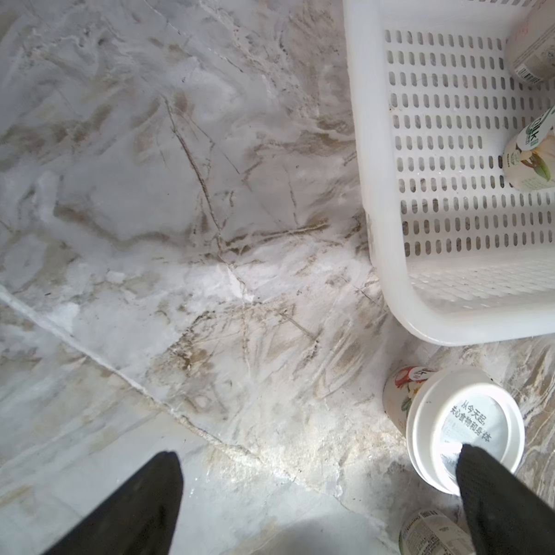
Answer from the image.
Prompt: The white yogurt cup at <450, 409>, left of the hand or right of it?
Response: right

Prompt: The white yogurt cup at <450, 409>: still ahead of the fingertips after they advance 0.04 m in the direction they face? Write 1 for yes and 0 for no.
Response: 1

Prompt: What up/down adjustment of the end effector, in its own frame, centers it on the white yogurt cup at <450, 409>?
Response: down by 0.049 m

